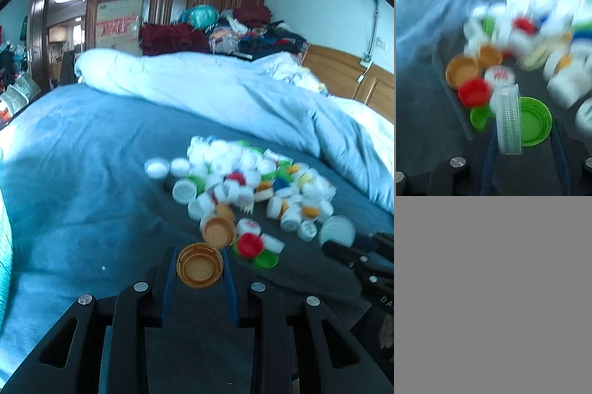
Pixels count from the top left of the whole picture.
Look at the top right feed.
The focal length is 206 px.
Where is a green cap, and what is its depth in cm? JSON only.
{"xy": [534, 121], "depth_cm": 11.6}
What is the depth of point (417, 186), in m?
0.063
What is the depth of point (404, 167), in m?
0.156
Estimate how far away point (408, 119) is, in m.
0.193
